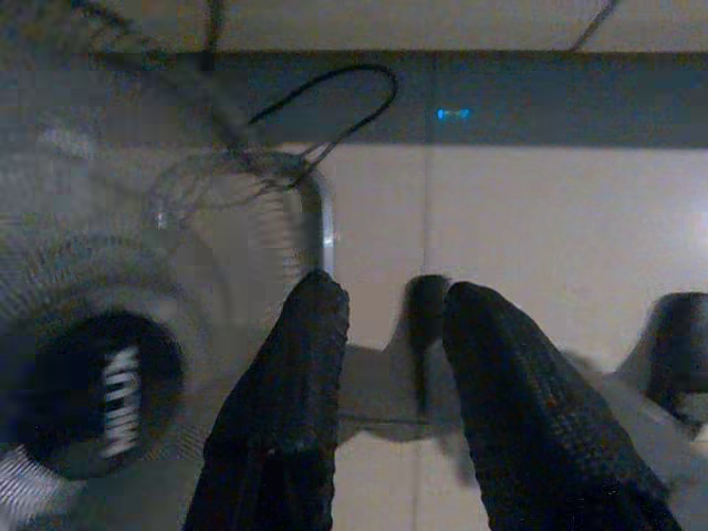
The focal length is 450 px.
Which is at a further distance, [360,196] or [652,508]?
[360,196]

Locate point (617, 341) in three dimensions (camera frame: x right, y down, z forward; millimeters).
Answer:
(348, 96, 588)

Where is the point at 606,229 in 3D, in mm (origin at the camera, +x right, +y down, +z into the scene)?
(331, -53, 584)

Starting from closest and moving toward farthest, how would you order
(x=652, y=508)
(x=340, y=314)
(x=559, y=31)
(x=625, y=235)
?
1. (x=652, y=508)
2. (x=340, y=314)
3. (x=559, y=31)
4. (x=625, y=235)

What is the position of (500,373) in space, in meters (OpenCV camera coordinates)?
(0.024, 0.017, 0.073)

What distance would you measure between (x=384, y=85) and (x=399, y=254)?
23.1 cm

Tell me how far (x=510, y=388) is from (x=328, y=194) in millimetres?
553

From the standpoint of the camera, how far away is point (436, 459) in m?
0.627

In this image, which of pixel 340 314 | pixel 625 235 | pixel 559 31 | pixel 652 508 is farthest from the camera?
pixel 625 235

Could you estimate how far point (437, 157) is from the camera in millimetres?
605

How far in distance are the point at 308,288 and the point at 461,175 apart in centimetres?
55.2

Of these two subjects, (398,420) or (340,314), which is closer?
(340,314)

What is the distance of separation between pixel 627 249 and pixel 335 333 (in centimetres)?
61.7

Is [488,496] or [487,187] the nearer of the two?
[488,496]

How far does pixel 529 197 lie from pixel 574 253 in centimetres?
9.6

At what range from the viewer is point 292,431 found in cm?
6.2

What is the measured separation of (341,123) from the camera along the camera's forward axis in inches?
23.83

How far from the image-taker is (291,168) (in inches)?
23.45

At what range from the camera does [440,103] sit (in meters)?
0.600

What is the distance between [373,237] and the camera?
0.618m

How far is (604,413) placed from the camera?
66 mm

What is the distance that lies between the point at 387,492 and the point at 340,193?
433mm

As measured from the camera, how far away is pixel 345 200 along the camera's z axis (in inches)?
24.03
